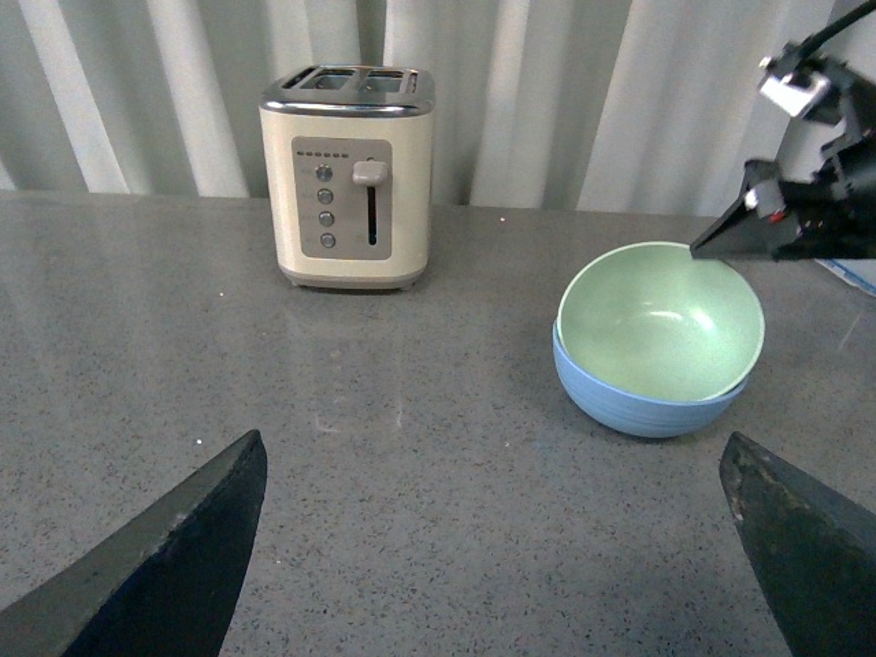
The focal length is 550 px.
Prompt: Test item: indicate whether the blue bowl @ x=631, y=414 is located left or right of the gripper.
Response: right

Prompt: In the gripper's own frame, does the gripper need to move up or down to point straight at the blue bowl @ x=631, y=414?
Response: down

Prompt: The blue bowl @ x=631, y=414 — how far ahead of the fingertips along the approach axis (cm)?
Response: 20 cm

